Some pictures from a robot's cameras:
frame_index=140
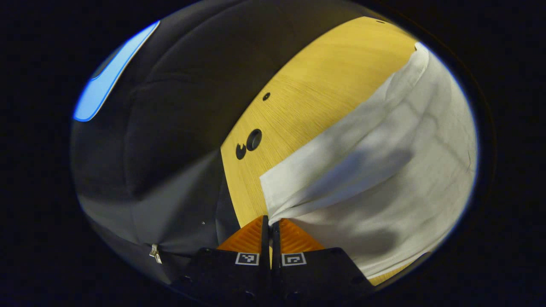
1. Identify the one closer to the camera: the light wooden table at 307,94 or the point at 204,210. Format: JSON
{"value": "light wooden table at 307,94"}
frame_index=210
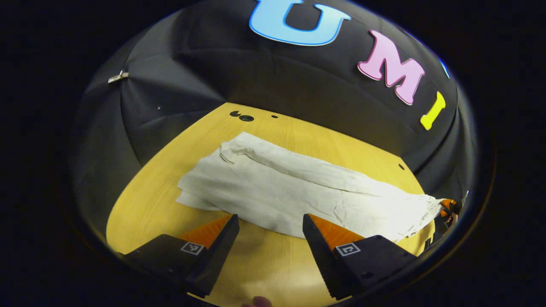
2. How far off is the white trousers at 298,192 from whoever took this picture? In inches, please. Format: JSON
{"value_in": 9.2}
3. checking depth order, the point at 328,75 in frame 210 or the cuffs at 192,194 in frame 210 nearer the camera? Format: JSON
{"value": "cuffs at 192,194 in frame 210"}
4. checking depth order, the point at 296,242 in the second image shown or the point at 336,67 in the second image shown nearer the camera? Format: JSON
{"value": "point at 296,242 in the second image shown"}
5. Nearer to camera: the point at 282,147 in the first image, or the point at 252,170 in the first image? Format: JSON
{"value": "point at 282,147 in the first image"}
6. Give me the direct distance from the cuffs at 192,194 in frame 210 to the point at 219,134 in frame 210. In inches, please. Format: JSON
{"value_in": 8.4}
